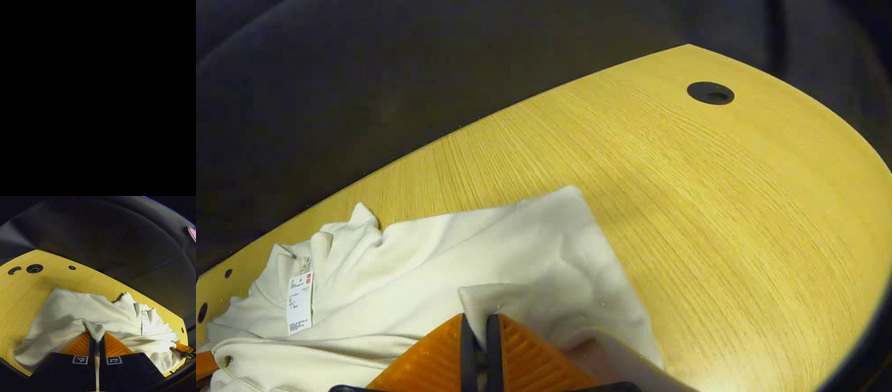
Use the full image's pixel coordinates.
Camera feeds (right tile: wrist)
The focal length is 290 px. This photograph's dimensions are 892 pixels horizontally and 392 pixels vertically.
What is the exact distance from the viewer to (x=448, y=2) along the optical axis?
0.184 meters

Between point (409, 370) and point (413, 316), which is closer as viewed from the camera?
point (409, 370)

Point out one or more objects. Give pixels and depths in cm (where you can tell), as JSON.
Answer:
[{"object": "tag", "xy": [298, 303], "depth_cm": 17.1}, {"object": "garment", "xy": [450, 268], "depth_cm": 17.0}, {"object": "table", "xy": [745, 222]}]

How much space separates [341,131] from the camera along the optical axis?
0.739 feet

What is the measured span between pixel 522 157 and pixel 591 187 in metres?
0.074

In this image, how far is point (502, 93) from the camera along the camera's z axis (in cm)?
29.8

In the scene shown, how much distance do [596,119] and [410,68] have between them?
181mm

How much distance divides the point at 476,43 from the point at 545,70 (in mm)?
94

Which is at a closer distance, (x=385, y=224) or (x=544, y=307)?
(x=544, y=307)

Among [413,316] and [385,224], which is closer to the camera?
[413,316]

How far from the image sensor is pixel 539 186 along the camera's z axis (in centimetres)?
22.1

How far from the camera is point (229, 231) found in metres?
0.210

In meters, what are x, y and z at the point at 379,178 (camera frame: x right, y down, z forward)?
(-0.182, -0.022, 0.281)

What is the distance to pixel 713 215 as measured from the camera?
0.163 meters

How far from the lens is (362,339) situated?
0.140 meters

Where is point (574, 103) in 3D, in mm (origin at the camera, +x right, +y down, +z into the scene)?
(37, -111, 294)

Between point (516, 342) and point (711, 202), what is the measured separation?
152mm

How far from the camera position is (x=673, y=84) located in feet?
0.924
